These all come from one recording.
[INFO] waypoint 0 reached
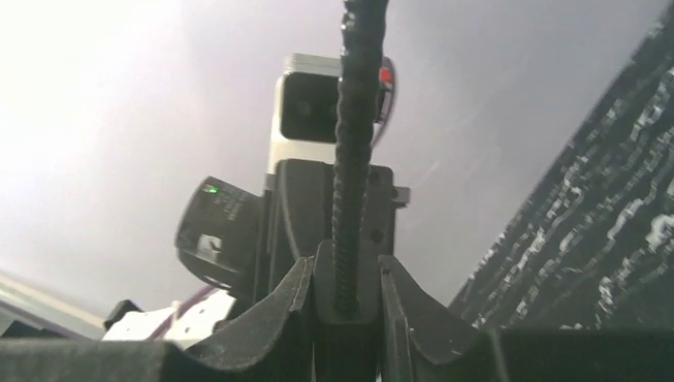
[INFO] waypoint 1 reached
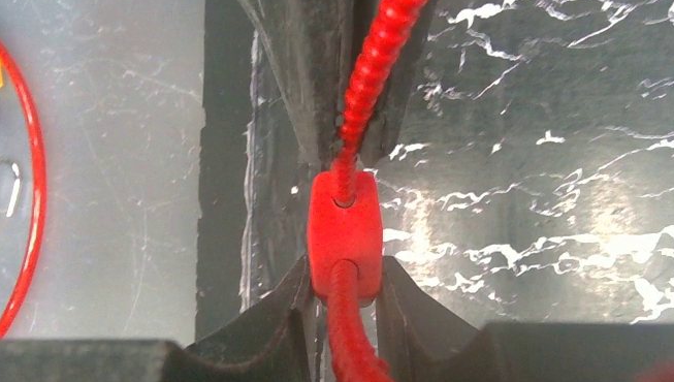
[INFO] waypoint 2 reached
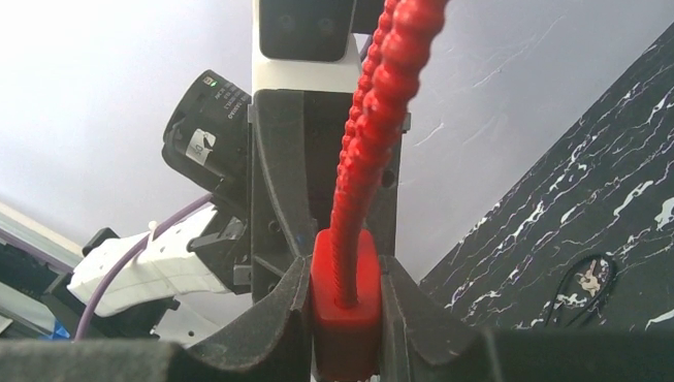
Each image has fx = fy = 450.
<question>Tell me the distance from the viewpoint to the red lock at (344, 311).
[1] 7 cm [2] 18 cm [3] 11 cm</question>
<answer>[3] 11 cm</answer>
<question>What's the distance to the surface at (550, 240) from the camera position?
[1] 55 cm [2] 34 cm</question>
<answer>[1] 55 cm</answer>
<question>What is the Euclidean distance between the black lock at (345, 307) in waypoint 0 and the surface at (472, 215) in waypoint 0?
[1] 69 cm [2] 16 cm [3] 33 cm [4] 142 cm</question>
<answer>[1] 69 cm</answer>
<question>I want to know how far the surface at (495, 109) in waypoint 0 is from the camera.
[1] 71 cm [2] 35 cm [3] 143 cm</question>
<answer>[1] 71 cm</answer>
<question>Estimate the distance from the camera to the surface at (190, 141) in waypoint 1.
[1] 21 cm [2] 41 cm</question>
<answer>[2] 41 cm</answer>
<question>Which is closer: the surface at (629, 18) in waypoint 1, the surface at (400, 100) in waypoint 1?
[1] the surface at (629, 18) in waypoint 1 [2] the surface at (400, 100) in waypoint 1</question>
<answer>[2] the surface at (400, 100) in waypoint 1</answer>
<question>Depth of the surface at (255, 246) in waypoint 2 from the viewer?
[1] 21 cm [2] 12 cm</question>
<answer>[1] 21 cm</answer>
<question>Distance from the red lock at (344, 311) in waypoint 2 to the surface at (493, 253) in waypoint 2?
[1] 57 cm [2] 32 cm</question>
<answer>[1] 57 cm</answer>
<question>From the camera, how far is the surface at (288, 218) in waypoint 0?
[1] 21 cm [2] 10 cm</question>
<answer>[1] 21 cm</answer>
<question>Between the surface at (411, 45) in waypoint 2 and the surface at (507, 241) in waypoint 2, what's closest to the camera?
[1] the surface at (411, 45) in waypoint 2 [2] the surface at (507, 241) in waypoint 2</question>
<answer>[1] the surface at (411, 45) in waypoint 2</answer>
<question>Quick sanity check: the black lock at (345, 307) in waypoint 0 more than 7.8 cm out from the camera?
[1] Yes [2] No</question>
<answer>[1] Yes</answer>
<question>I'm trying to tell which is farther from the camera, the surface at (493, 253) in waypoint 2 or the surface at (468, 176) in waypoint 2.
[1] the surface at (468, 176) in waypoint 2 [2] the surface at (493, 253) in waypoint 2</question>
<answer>[1] the surface at (468, 176) in waypoint 2</answer>
